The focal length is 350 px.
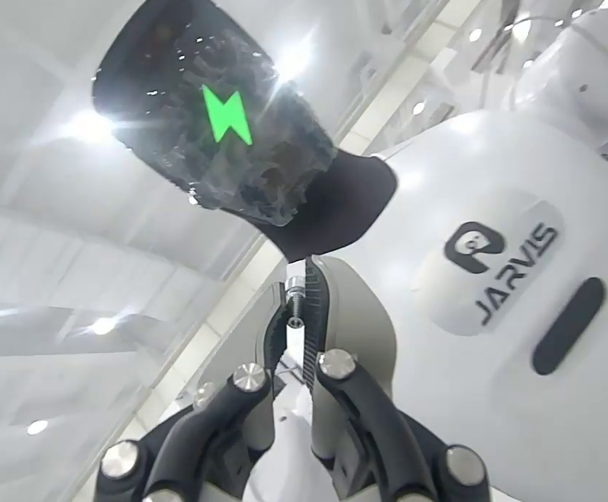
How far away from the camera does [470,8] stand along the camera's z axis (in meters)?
4.341

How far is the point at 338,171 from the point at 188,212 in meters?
4.557

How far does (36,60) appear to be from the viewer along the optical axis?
284.4 cm

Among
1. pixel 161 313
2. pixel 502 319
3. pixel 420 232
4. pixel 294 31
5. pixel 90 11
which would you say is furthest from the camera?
pixel 161 313

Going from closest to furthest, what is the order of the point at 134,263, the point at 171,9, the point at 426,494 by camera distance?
1. the point at 426,494
2. the point at 171,9
3. the point at 134,263

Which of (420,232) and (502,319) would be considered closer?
(502,319)

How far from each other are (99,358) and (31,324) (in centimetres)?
108.3

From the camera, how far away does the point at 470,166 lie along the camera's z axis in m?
0.260

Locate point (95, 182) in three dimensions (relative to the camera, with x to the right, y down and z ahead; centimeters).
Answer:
(-221.6, -76.2, 369.5)

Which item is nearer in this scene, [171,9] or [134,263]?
[171,9]

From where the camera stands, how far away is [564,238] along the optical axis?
0.690 feet

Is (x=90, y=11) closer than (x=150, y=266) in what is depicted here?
Yes

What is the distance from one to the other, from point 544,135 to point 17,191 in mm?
4308

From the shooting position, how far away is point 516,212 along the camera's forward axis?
0.221 meters

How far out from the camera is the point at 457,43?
433.4 cm

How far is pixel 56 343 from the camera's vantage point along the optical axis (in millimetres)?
4282

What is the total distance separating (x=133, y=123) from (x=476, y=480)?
33.5 cm

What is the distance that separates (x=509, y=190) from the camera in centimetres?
23.1

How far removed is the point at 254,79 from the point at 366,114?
4.817 meters

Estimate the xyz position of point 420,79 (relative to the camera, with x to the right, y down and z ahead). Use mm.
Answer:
(1462, -2075, 4426)

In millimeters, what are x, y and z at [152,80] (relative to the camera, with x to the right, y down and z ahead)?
(-123, -143, 292)

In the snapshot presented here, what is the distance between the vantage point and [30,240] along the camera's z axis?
348.2 centimetres

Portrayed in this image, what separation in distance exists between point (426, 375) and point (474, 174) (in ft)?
0.465
